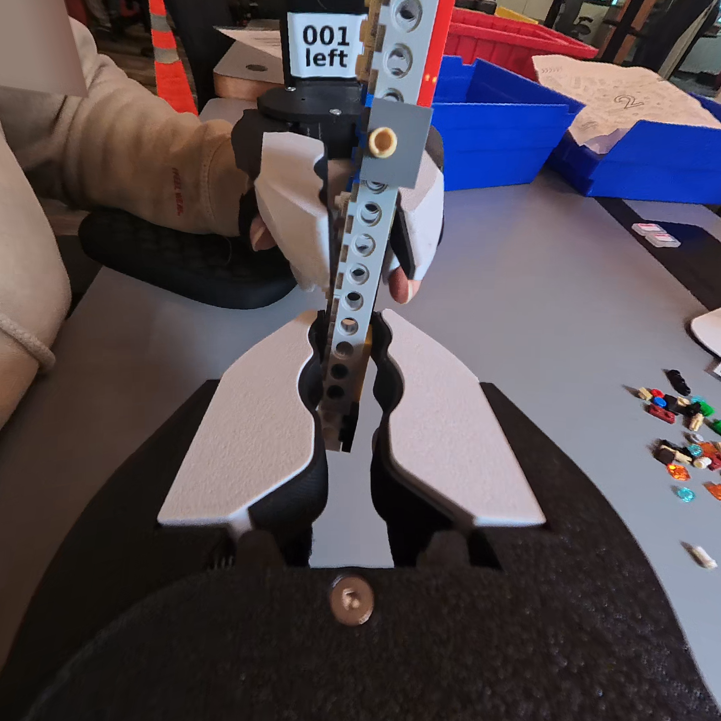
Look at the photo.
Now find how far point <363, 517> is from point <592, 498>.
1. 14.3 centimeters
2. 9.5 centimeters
1. 14.3 centimeters

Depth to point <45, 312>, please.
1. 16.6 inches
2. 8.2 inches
2. 8.2 inches

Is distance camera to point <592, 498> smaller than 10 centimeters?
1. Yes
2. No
1. Yes

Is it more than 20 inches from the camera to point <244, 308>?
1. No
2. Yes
1. No

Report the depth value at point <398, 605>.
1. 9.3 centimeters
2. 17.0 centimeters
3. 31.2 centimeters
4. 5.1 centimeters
4. 5.1 centimeters

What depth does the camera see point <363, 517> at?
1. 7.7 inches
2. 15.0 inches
1. 7.7 inches

